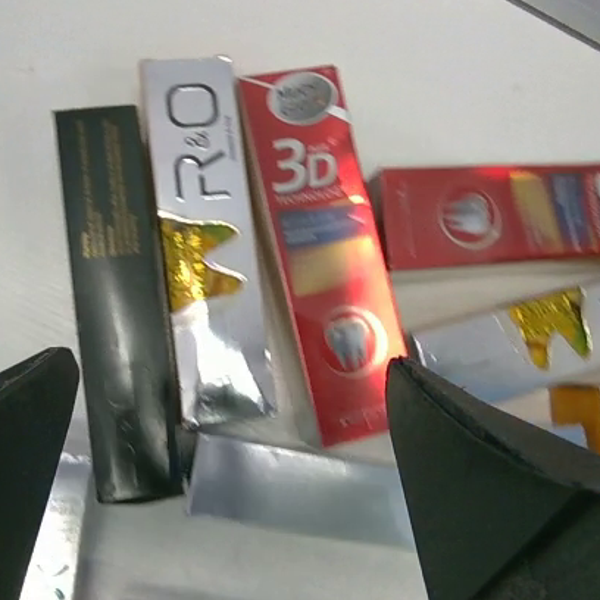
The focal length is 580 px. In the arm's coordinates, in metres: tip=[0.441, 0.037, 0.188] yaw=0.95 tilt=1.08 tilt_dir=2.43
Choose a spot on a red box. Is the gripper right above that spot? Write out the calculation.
Red box: pixel (308, 184)
Going straight down, the gripper lands at: (196, 387)
Offset right in the image ≈ 0.055 m
Offset up in the image ≈ 0.105 m
Image right, in the arm's axes = (cos(yaw), sin(yaw)) = (cos(0.95), sin(0.95)) = (0.582, 0.813)
Image up, in the arm's axes = (-sin(yaw), cos(yaw)) = (-0.813, 0.582)
Move = offset right × image right + offset up × image up = 0.055 × (0.582, 0.813) + 0.105 × (-0.813, 0.582) = (-0.053, 0.106) m
Target = tip + move = (0.441, 0.037) + (-0.053, 0.106) = (0.388, 0.143) m
Length of the move = √((-0.053)² + 0.106²) = 0.119 m
Lined up (within 0.02 m)? 0.119 ≥ 0.02, so no
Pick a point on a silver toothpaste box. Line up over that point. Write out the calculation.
Silver toothpaste box: pixel (190, 109)
Going straight down, the gripper lands at: (196, 387)
Offset right in the image ≈ -0.007 m
Offset up in the image ≈ 0.139 m
Image right, in the arm's axes = (cos(yaw), sin(yaw)) = (cos(0.95), sin(0.95)) = (0.582, 0.813)
Image up, in the arm's axes = (-sin(yaw), cos(yaw)) = (-0.813, 0.582)
Move = offset right × image right + offset up × image up = -0.007 × (0.582, 0.813) + 0.139 × (-0.813, 0.582) = (-0.117, 0.075) m
Target = tip + move = (0.441, 0.037) + (-0.117, 0.075) = (0.324, 0.112) m
Length of the move = √((-0.117)² + 0.075²) = 0.139 m
Already lined up (within 0.02 m)? 0.139 ≥ 0.02, so no
